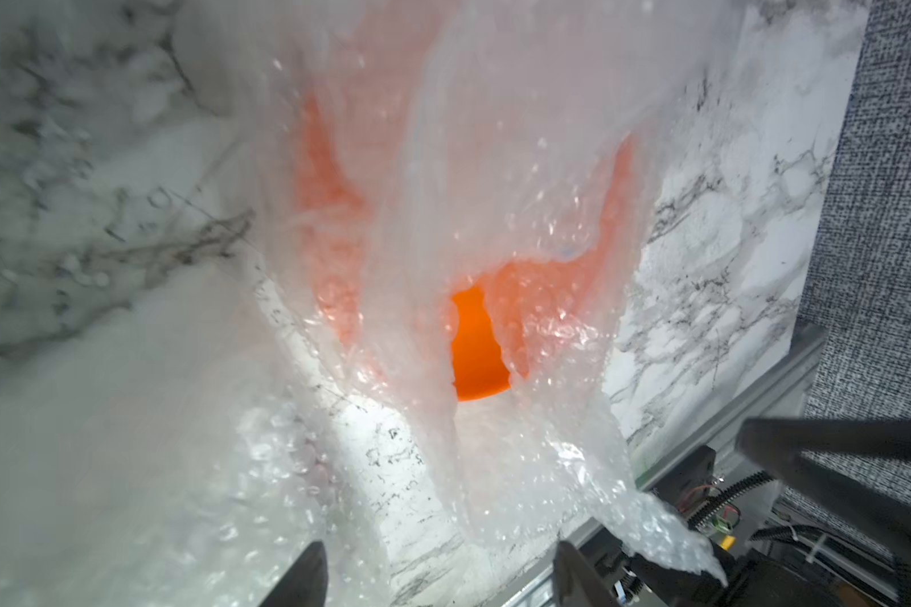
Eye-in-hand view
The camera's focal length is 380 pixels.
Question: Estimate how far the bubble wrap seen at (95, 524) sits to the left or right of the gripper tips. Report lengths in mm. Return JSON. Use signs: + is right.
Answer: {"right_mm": -119}

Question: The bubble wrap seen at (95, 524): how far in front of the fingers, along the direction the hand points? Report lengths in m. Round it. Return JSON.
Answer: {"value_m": 0.03}

